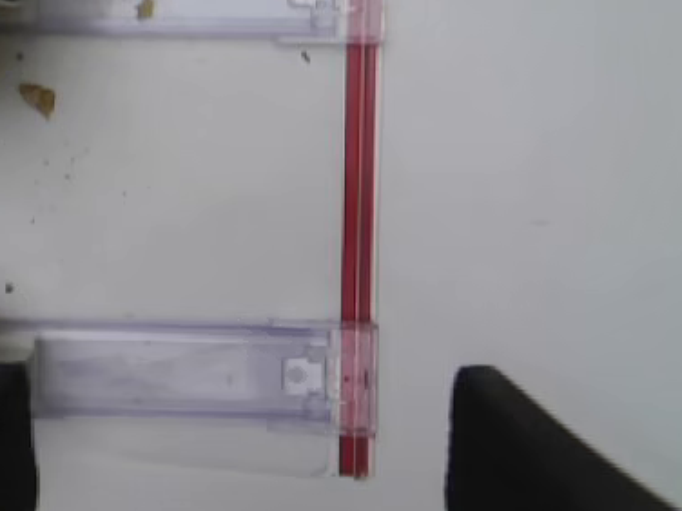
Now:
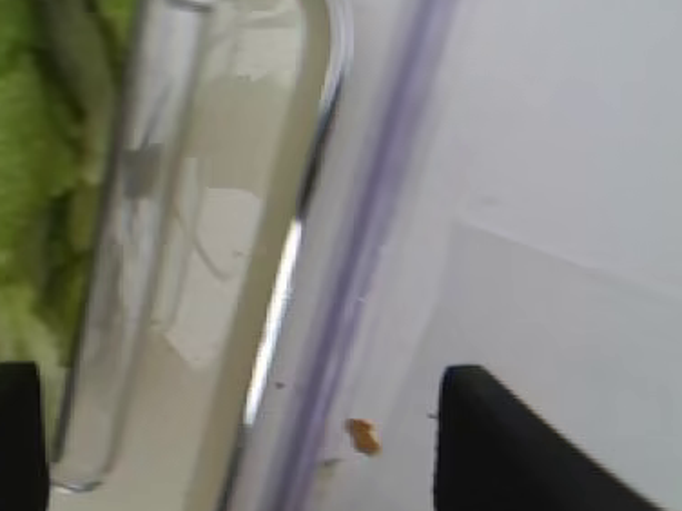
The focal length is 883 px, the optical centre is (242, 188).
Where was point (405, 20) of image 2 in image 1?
out of view
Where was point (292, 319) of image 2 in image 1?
out of view
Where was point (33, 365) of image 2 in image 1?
on the gripper
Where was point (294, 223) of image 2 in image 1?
out of view
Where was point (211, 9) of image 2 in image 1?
out of view
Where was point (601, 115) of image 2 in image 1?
out of view
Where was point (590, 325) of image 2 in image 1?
out of view
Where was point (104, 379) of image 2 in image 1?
out of view
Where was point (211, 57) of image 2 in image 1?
out of view
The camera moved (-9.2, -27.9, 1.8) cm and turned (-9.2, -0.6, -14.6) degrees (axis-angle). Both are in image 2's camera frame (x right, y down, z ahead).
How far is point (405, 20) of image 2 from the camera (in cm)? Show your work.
Match in image 1: out of view, so can't triangulate
Depth by eye ≈ 22.0 cm
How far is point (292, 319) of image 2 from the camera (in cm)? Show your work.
Match in image 1: out of view, so can't triangulate
Depth by eye ≈ 24.2 cm
